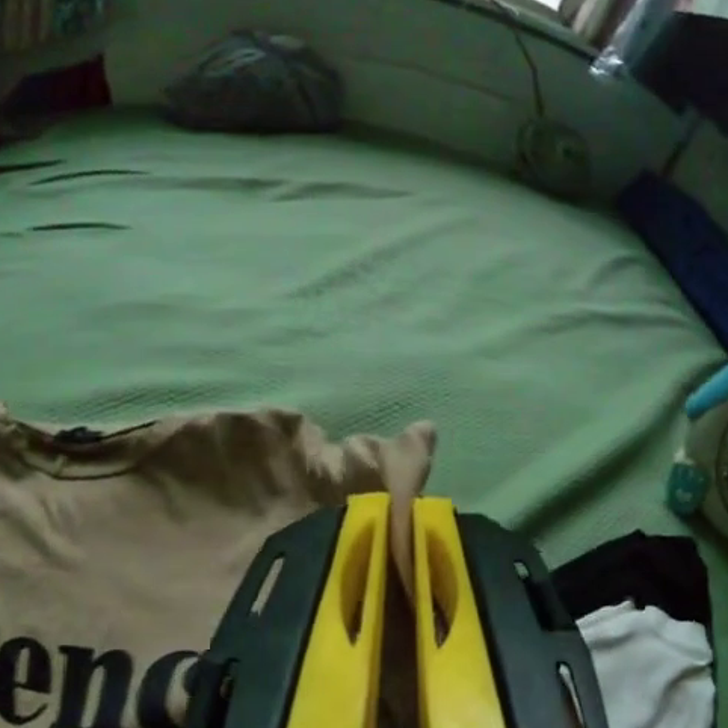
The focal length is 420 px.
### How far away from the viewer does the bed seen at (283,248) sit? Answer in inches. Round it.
About 24 in from the camera.

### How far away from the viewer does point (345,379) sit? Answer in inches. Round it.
About 16 in from the camera.

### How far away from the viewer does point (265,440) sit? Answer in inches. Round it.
About 13 in from the camera.

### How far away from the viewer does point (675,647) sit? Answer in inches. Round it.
About 9 in from the camera.

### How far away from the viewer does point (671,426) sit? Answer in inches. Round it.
About 19 in from the camera.

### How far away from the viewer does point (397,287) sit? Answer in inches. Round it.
About 23 in from the camera.

